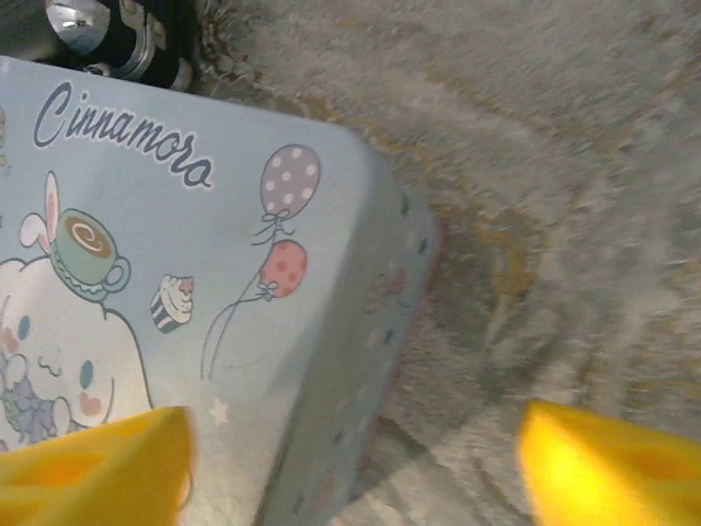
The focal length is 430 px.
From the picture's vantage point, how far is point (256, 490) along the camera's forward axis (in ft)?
0.30

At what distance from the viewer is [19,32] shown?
0.17 metres

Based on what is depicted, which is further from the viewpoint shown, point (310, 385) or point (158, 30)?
point (158, 30)

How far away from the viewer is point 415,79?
168 mm

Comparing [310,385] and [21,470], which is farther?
[310,385]

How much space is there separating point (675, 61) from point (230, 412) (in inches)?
6.46

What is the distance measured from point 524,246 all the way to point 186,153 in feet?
0.36

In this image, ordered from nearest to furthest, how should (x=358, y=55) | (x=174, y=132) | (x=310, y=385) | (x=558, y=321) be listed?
(x=310, y=385) → (x=174, y=132) → (x=558, y=321) → (x=358, y=55)

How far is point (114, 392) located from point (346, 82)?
144 mm

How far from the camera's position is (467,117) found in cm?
15.8

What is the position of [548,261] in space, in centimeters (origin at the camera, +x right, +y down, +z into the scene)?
(6.5, -0.1, 14.2)

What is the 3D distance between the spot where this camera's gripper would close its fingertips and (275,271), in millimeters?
38

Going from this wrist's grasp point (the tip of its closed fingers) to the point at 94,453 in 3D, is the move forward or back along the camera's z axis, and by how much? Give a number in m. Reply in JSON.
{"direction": "back", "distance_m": 0.023}

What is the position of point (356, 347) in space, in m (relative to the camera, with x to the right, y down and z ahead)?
(0.001, 0.022, 0.113)

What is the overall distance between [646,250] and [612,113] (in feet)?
0.15

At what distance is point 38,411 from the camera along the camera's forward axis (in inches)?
4.97

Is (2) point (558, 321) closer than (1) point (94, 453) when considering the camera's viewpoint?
No

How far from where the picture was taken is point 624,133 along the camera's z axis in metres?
0.14

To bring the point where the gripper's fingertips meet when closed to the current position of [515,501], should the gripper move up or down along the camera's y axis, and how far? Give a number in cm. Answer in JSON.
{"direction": "down", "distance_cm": 4.2}

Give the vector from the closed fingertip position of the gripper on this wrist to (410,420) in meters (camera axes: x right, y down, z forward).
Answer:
(0.020, 0.022, 0.062)

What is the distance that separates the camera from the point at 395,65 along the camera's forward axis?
0.564 ft

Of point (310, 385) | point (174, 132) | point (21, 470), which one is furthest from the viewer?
point (174, 132)

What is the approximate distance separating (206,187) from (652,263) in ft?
0.43

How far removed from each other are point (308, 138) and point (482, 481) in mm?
124

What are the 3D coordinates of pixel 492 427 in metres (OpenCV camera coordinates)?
(0.047, 0.056, 0.144)

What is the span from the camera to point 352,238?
0.09 m

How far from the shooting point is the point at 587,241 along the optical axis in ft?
0.45
